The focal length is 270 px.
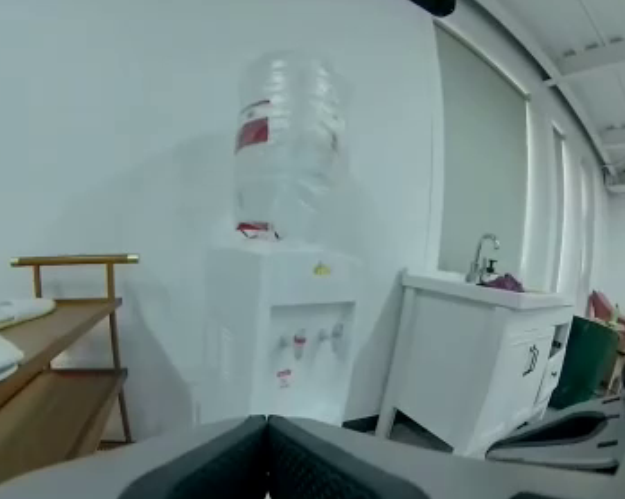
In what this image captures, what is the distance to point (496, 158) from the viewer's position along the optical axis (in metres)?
1.616

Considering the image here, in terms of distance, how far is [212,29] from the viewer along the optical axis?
0.799m

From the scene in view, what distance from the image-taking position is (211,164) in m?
0.825

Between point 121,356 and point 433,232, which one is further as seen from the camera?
point 433,232

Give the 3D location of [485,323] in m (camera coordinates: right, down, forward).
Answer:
(0.597, 0.238, 0.850)

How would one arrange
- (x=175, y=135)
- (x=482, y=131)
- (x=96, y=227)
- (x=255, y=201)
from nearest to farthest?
1. (x=255, y=201)
2. (x=96, y=227)
3. (x=175, y=135)
4. (x=482, y=131)

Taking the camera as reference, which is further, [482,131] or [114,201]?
[482,131]

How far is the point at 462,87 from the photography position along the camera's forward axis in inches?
56.77

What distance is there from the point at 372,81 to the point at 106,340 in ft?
4.664

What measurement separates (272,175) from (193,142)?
0.427 meters

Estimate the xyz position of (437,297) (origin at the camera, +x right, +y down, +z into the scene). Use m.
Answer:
(0.495, 0.178, 1.039)

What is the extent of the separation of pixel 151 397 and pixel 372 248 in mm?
1006

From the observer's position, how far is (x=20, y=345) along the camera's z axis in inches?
9.26

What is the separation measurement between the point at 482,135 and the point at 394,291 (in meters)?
1.171

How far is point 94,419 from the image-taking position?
395mm

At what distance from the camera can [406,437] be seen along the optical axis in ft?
3.698

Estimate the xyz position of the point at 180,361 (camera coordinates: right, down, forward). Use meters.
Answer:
(-0.437, 0.377, 0.788)

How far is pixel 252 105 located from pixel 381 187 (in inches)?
27.03

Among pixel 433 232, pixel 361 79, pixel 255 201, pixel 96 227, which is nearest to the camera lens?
pixel 255 201

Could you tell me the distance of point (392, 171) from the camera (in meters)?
1.139

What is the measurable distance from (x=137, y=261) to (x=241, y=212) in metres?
0.343

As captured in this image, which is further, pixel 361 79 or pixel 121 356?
pixel 361 79

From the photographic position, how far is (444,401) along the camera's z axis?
932 millimetres
